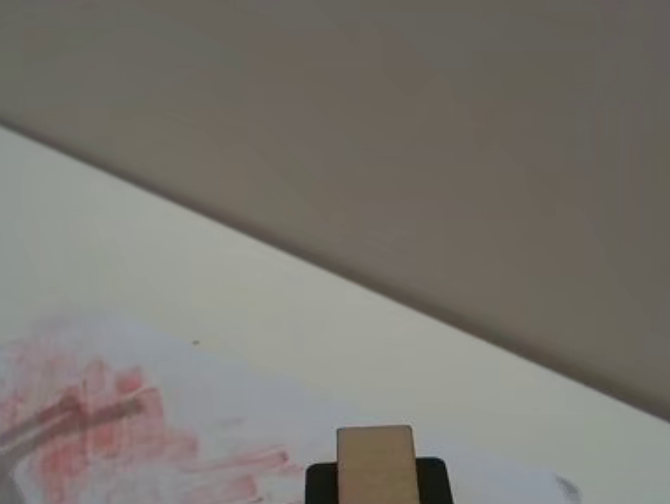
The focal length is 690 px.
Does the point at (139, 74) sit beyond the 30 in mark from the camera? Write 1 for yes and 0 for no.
0

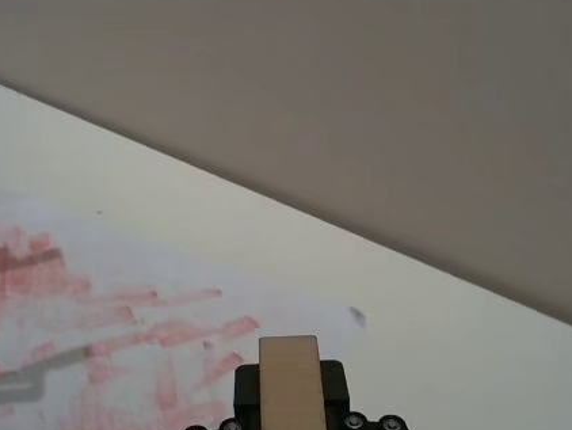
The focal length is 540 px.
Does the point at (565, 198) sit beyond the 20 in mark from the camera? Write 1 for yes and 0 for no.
0

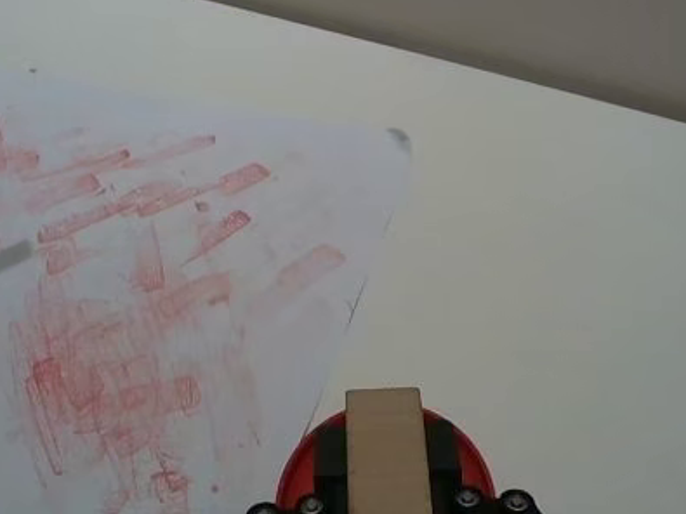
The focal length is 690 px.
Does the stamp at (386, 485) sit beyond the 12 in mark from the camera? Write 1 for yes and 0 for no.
0

